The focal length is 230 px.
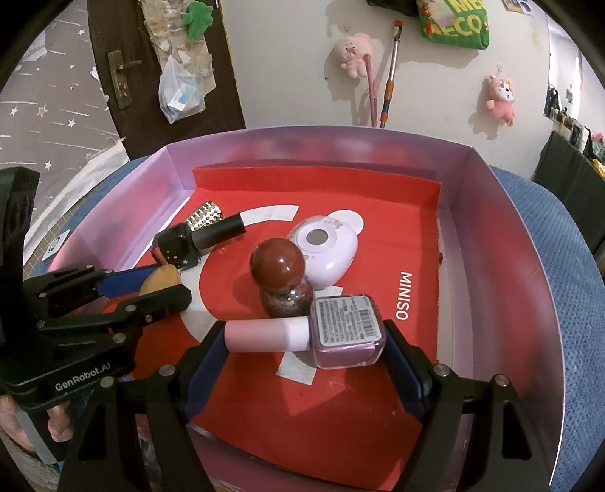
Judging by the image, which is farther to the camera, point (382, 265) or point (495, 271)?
point (382, 265)

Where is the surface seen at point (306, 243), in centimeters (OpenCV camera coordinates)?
(0.2, -1.2, 14.4)

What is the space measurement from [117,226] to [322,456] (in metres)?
0.256

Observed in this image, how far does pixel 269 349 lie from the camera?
0.352 feet

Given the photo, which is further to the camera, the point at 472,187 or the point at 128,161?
the point at 128,161

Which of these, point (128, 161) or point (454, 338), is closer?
point (454, 338)

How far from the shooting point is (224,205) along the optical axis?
0.726 feet

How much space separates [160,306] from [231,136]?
16.4 cm

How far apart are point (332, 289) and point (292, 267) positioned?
5.1 centimetres

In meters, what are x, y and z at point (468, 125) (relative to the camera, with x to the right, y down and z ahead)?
(0.852, -0.704, 0.807)

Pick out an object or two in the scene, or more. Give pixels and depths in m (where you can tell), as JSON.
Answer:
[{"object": "pink nail polish bottle", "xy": [321, 330], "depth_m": 0.103}, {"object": "egg", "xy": [161, 281], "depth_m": 0.145}, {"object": "box walls", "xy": [510, 265]}]

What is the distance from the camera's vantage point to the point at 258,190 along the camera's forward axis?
0.734 feet

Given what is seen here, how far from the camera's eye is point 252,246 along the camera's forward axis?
0.182 meters

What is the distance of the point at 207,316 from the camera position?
145 mm

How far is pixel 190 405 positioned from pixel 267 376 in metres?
0.060

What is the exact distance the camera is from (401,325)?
123 mm

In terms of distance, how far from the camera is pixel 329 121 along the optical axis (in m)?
1.114

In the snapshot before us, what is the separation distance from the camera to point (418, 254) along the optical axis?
5.97 inches
